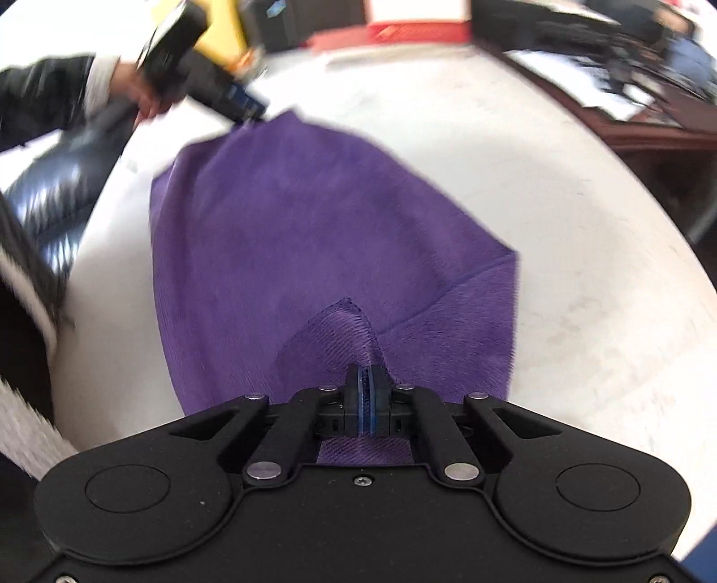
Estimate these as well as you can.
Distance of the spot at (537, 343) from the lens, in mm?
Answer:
230 mm.
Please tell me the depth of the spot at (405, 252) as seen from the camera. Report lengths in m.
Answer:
0.269 m.
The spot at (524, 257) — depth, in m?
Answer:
0.271 m.
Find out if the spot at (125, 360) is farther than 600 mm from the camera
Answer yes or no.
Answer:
No.
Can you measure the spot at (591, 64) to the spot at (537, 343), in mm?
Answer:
843 mm.
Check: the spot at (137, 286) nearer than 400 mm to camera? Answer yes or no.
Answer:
Yes.
